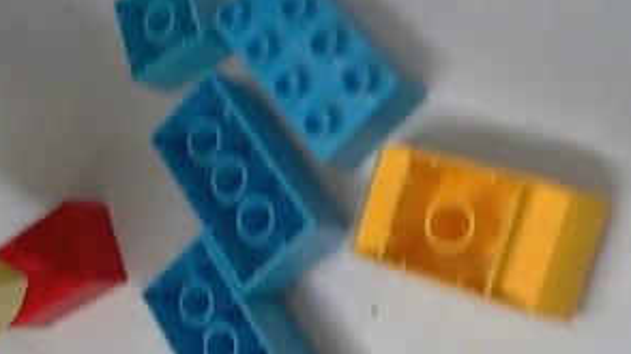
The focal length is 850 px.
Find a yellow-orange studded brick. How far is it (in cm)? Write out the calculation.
Position in the image: (483, 230)
Endpoints: (366, 199), (594, 260)
Span in pixels = √((594 − 366)² + (260 − 199)²) = 236 px
Real span ≈ 5.9 cm
Depth = focal length × real span / span in pixels = 850 × 5.9 / 236 = 21.2 cm
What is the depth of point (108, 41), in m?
0.318
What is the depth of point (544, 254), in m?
0.201
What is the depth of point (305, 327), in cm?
26.1
